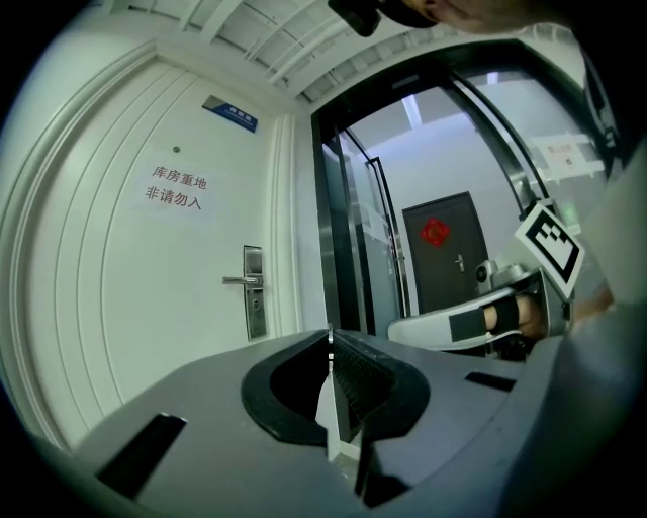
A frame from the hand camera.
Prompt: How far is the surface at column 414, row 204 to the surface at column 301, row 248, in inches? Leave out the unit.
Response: 125.9

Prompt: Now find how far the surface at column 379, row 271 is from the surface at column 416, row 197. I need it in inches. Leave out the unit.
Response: 114.5

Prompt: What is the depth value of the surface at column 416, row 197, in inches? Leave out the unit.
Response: 114.2

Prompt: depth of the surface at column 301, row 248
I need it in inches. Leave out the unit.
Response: 26.6

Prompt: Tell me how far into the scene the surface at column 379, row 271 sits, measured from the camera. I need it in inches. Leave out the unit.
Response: 36.0

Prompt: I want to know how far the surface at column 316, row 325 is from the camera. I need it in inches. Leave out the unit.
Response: 26.1

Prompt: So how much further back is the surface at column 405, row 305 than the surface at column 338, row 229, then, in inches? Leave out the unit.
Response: 14.0

